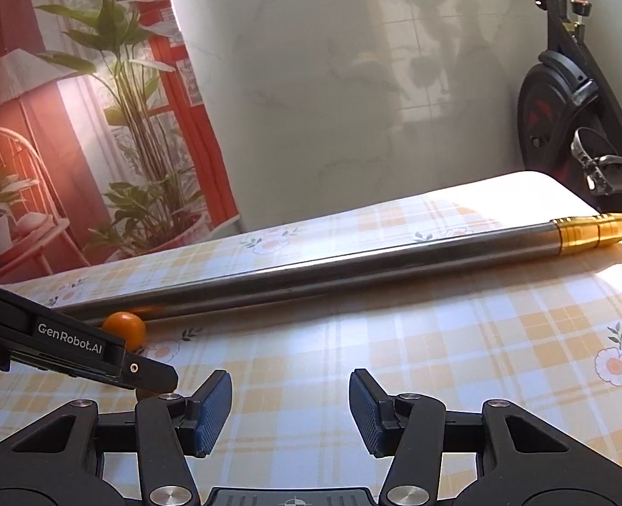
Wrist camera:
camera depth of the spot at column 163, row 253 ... 482 mm
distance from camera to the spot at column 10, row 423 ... 258 mm
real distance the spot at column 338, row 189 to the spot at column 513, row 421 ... 1413 mm
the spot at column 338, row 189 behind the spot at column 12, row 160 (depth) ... 678 mm
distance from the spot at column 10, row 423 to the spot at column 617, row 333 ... 480 mm
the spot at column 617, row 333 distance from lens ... 204 mm
